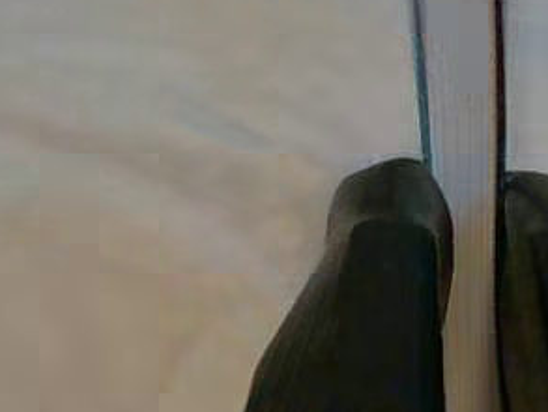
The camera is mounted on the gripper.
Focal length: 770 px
Q1. Point (92, 251) and point (300, 66): distance, in meters? Digits only.
A1. 0.160

Q2. Estimate depth: point (28, 225). In meters, please. Digits only.
A2. 0.305

Q3. Order point (300, 66) and point (318, 276) by distance to the camera: which is closest?
A3. point (318, 276)

